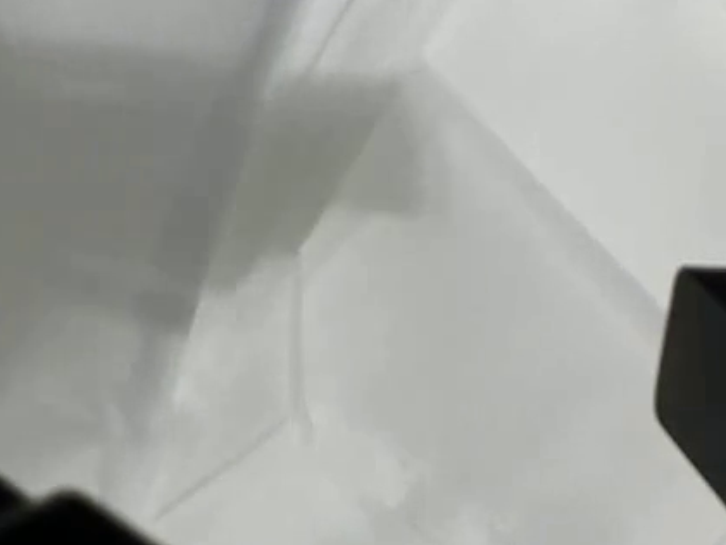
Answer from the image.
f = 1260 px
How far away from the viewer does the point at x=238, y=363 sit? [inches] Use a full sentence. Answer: The camera sees the point at x=238, y=363 at a depth of 8.7 inches.
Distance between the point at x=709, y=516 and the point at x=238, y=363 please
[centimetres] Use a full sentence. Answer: In the real scene, the point at x=709, y=516 and the point at x=238, y=363 are separated by 9.4 centimetres, point to point.
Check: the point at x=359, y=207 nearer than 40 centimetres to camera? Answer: Yes
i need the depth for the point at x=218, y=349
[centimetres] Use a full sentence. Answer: The depth of the point at x=218, y=349 is 21.7 centimetres.
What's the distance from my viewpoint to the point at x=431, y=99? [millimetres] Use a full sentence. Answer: The point at x=431, y=99 lies at roughly 229 millimetres from the camera.
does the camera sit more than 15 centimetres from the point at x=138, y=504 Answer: Yes
